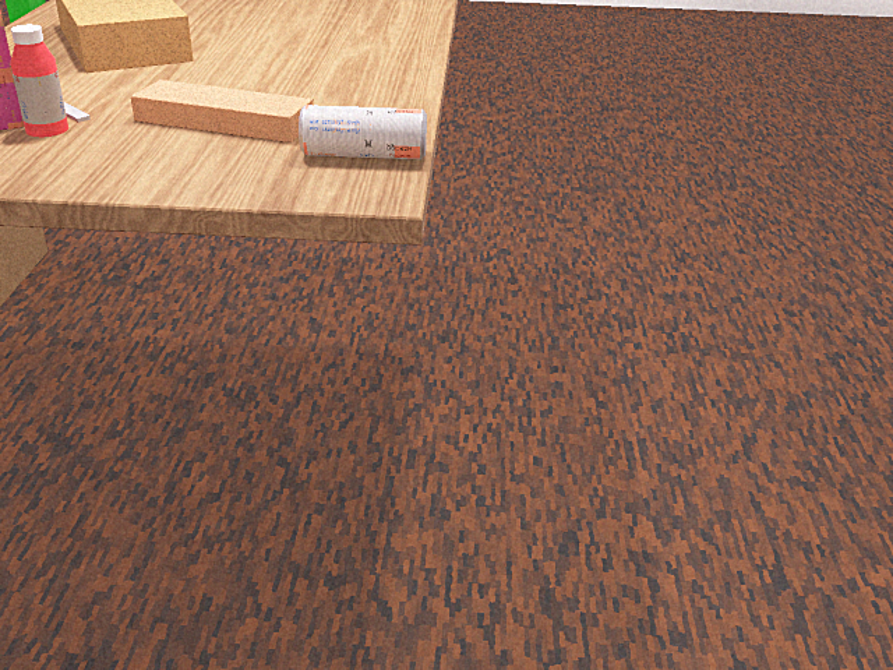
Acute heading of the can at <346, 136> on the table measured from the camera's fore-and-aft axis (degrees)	90
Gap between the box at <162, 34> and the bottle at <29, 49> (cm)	18.6
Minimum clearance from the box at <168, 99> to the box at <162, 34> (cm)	15.7
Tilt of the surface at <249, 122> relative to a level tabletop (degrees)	90
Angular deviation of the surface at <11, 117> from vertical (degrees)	0
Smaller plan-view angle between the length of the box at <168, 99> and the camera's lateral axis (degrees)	16
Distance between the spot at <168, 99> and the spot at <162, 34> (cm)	23.9
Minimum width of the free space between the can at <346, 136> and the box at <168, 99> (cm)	1.9
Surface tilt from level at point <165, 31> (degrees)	90
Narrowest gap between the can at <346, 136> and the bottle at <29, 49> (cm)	27.7
